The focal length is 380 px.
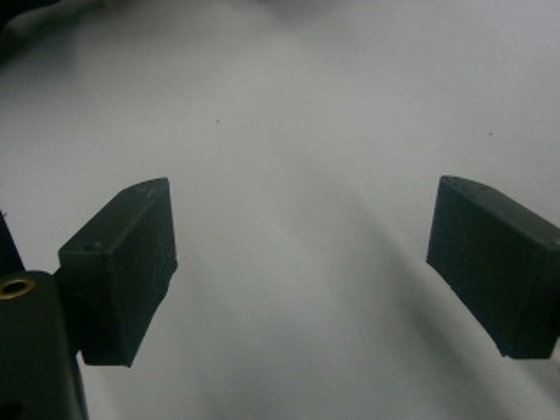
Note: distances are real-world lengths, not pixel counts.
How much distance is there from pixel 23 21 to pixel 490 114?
0.274 metres

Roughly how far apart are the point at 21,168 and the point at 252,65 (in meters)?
0.133

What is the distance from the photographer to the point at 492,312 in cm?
8.1

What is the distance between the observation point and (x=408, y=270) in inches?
5.28

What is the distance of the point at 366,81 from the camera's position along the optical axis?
0.531 ft

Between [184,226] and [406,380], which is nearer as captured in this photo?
[406,380]

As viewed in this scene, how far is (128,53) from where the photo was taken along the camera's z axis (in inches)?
8.05

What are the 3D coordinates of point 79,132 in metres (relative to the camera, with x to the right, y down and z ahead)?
(-0.104, -0.040, 0.196)

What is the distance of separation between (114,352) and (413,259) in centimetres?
10.1

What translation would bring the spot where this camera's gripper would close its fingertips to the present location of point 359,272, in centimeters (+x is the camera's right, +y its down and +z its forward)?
(2.1, 1.6, 2.6)

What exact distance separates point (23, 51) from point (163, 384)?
0.216 meters

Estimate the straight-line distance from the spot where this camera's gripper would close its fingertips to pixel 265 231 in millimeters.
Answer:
42

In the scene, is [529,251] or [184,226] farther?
[184,226]

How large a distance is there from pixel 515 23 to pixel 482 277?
12.4 centimetres

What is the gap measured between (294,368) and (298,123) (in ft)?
0.321

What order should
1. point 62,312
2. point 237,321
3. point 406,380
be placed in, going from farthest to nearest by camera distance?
point 237,321, point 406,380, point 62,312

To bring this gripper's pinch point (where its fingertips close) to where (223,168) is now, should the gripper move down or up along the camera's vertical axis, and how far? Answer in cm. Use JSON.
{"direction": "up", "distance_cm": 2.4}

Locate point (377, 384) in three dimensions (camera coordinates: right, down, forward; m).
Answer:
(0.032, 0.057, 0.125)

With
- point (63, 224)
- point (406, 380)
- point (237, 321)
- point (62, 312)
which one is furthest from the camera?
point (63, 224)

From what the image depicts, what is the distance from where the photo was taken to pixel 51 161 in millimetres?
194

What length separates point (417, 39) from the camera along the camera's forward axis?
0.162 meters

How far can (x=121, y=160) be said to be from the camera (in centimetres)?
18.3

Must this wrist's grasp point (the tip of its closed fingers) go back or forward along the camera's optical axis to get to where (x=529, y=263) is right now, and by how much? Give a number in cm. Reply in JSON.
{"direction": "back", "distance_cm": 4.3}

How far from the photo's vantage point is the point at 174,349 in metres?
0.146

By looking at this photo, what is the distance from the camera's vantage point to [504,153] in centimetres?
13.8

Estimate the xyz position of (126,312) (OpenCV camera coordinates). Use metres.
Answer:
(-0.030, 0.020, 0.075)

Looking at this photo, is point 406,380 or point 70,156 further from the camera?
point 70,156
